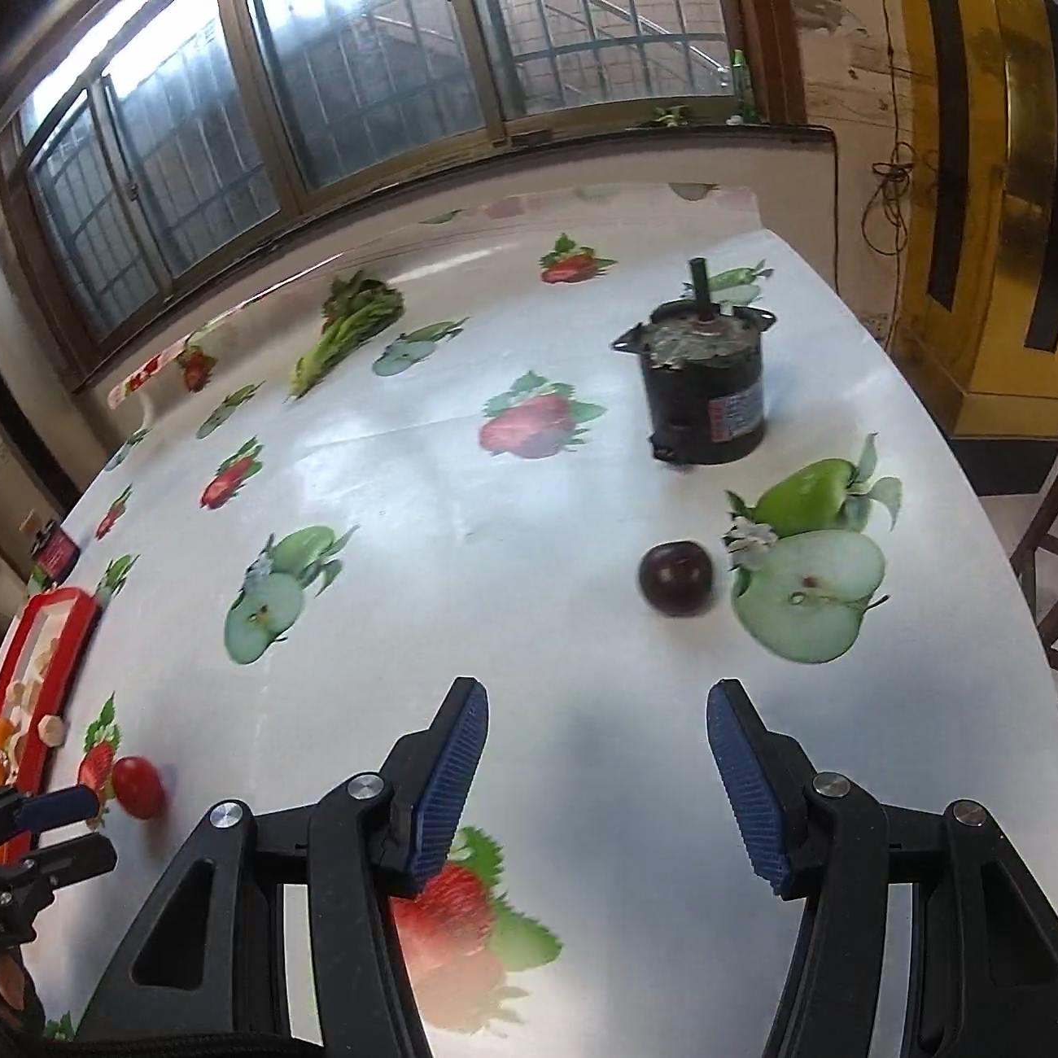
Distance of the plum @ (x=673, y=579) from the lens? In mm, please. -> 175 mm.
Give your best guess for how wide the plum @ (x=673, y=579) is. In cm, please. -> 2.8 cm.
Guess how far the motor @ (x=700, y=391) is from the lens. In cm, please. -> 20.2 cm.
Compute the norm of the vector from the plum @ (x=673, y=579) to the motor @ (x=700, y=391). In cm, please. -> 8.5 cm.
